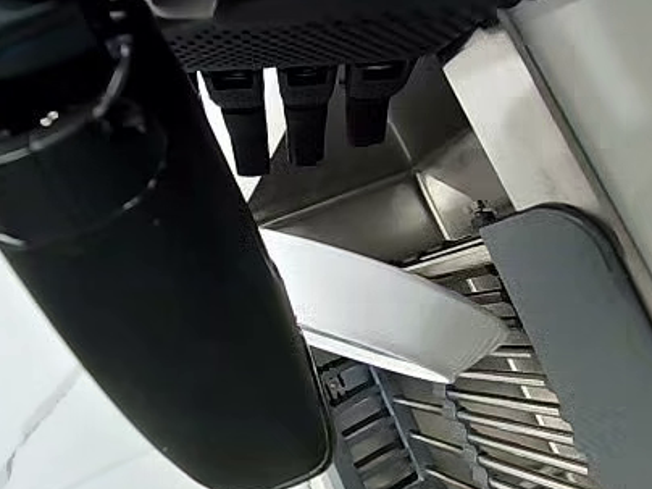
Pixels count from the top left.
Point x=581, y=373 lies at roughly 12.5 cm from the camera.
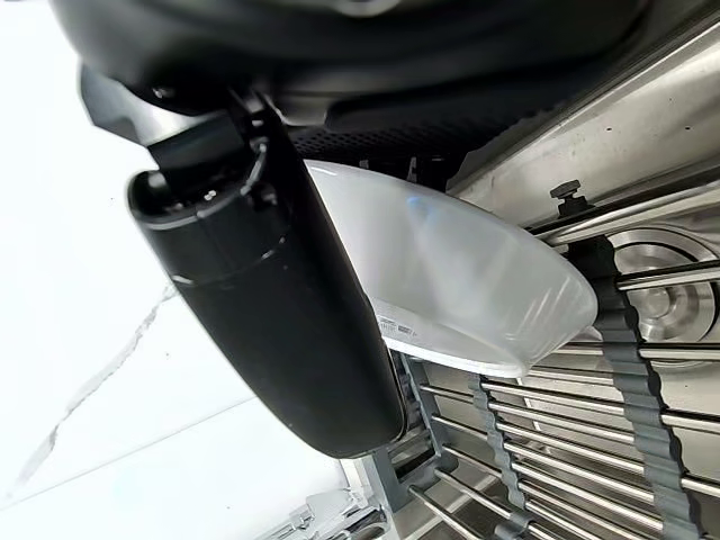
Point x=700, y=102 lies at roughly 11.8 cm from the camera.
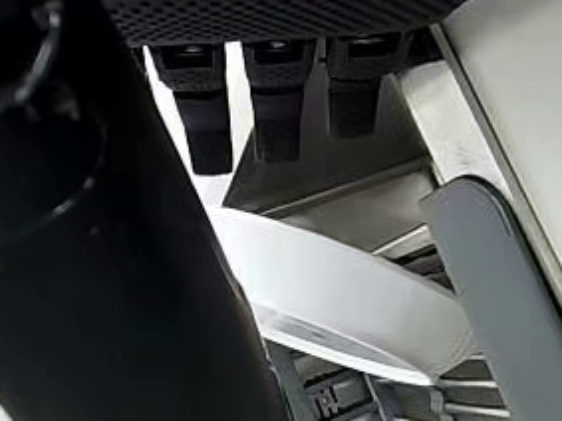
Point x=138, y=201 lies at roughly 5.8 cm from the camera.
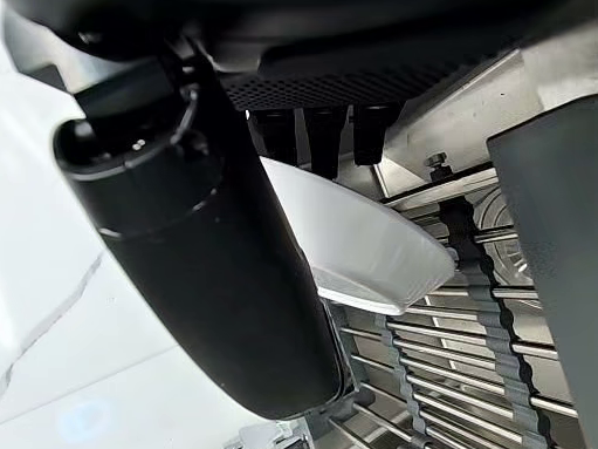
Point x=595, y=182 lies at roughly 6.8 cm from the camera.
